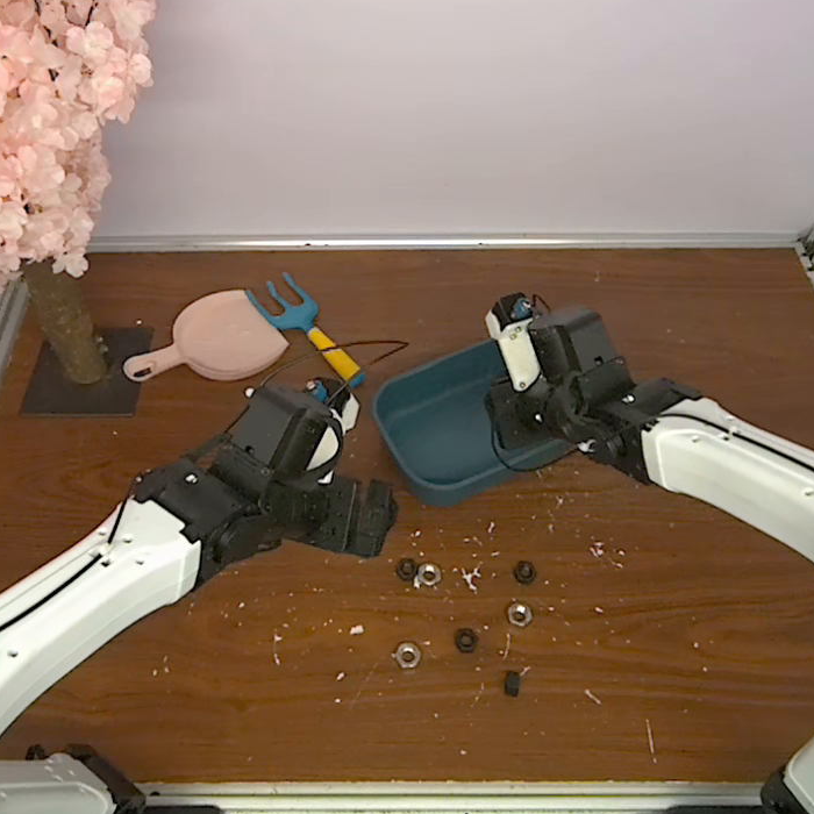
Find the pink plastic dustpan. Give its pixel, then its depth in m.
(219, 335), 1.135 m
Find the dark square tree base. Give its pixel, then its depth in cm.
(116, 392), 107.3 cm
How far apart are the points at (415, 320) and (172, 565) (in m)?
0.648
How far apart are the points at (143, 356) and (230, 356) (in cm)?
11.1
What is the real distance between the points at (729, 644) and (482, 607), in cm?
25.5
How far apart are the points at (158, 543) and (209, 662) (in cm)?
37.6
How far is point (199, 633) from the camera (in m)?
0.878
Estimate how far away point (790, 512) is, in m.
0.534
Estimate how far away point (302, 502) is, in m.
0.706
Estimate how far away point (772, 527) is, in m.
0.557
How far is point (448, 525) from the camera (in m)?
0.951
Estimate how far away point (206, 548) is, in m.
0.572
